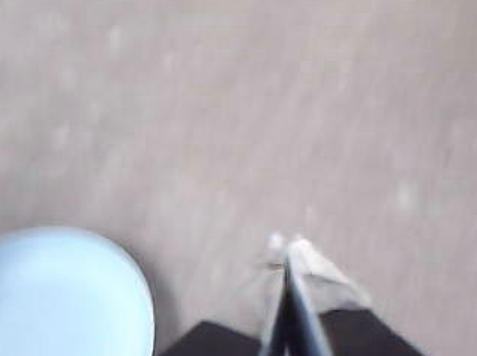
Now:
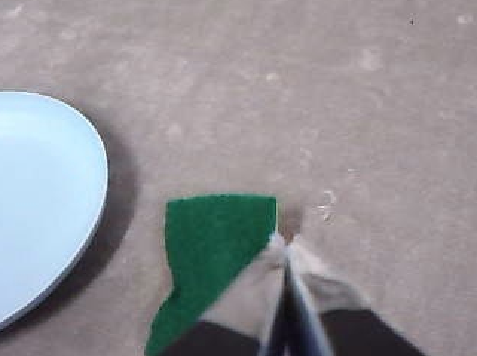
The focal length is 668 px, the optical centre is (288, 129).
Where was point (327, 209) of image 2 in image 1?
out of view
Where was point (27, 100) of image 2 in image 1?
[76, 238]
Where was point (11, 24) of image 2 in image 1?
[59, 145]
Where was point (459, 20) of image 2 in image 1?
out of view
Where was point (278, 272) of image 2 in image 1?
on the gripper
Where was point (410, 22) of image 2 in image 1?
[447, 154]
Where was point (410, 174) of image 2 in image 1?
[452, 327]
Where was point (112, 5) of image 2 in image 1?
[155, 126]
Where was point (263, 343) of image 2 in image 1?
on the gripper
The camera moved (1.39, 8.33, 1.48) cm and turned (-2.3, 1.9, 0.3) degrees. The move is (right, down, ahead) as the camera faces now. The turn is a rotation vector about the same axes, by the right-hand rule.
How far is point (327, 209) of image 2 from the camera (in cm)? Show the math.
Same point in image 1: out of view, so can't triangulate
Depth by eye ≈ 42.7 cm
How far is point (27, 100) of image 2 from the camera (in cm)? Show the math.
Same point in image 1: (76, 238)
Lens distortion: small
Corrected for the turn = (76, 238) rotated by (2.3, -1.9, -0.3) degrees = (53, 213)
Disparity in y = 213 − 100 = 113 px
Pixels from centre = 213 − 129 = 84 px
Depth = (focal length × move down − pixels from centre × move ahead) / disparity = (668 × 8.33 − 84 × 1.48) / 113 = (5564.44 − 124.32) / 113 = 5440.12 / 113 = 48.1 cm
